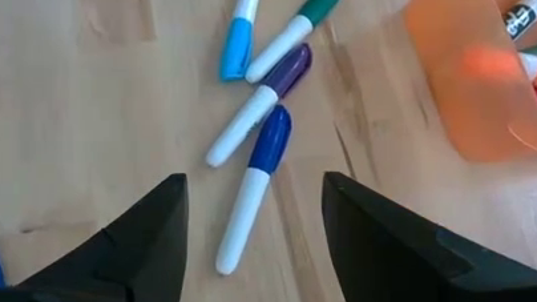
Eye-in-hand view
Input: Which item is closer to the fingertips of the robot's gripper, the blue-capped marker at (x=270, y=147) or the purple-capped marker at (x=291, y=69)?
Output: blue-capped marker
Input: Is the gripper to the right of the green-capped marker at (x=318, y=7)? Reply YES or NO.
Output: NO.
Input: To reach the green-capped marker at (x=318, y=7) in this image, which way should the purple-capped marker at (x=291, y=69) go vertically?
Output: up
